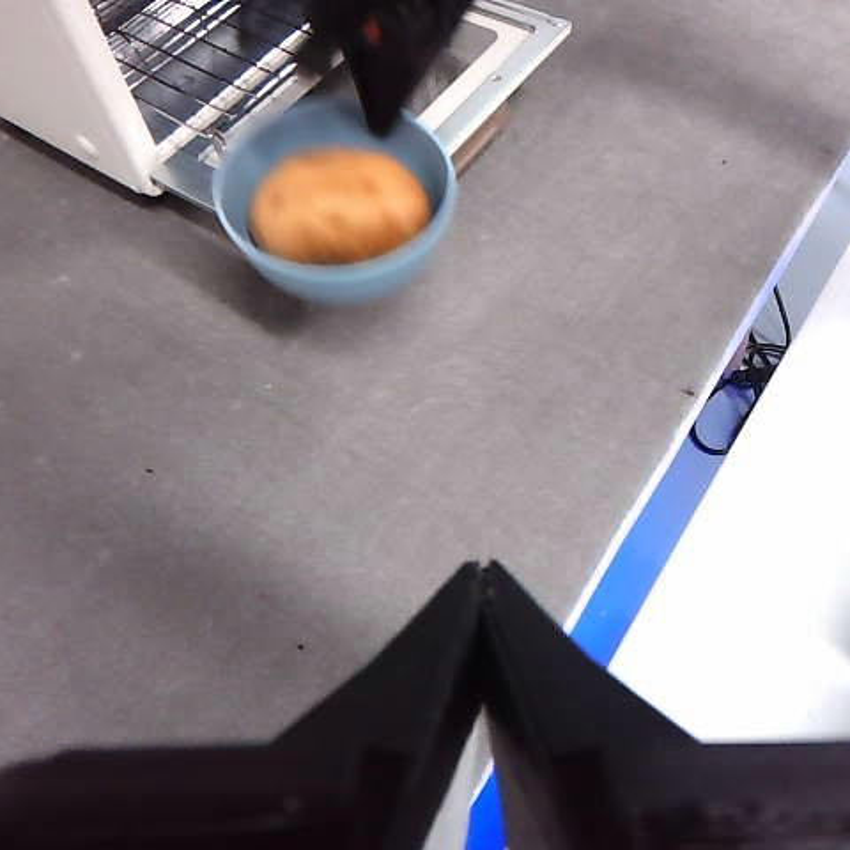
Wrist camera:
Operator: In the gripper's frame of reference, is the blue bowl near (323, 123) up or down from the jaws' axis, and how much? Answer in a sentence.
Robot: It's 72mm up.
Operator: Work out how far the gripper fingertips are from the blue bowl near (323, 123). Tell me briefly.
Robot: Around 421mm, I'd say.
